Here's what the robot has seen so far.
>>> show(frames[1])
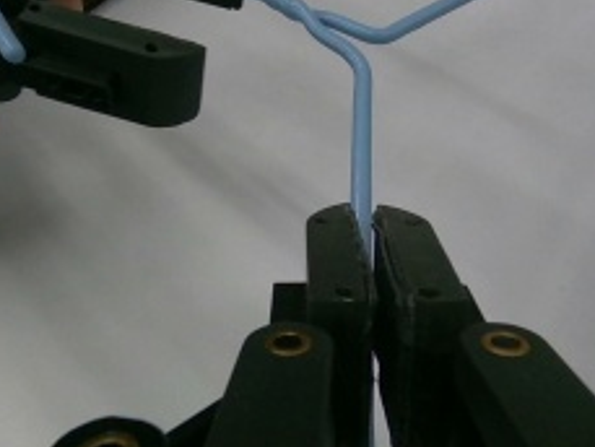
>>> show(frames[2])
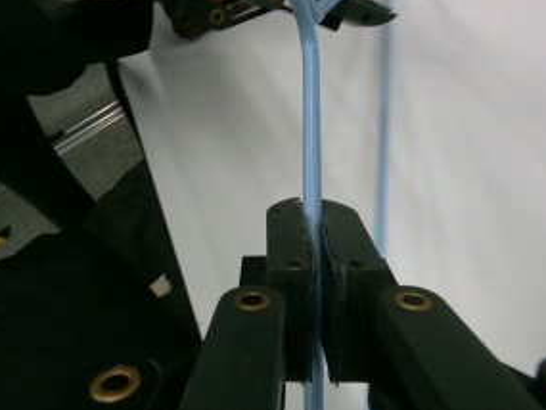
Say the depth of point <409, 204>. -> approximately 21.6 cm
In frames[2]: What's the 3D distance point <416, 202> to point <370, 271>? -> approximately 15.6 cm
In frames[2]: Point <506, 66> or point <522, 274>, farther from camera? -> point <506, 66>
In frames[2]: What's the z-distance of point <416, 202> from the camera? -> approximately 21.6 cm
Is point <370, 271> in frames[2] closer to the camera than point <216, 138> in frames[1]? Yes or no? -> yes
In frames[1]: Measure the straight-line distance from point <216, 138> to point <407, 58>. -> approximately 9.0 cm
